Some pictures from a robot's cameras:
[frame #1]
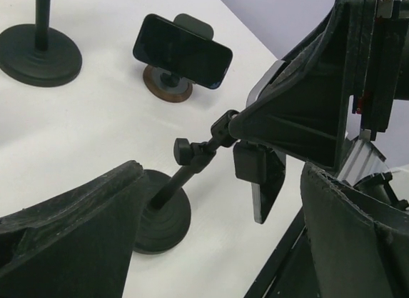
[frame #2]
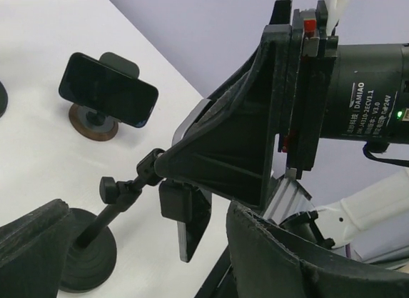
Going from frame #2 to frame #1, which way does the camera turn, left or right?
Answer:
left
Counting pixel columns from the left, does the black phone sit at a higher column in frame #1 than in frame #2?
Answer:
yes
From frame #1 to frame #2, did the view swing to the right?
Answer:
yes
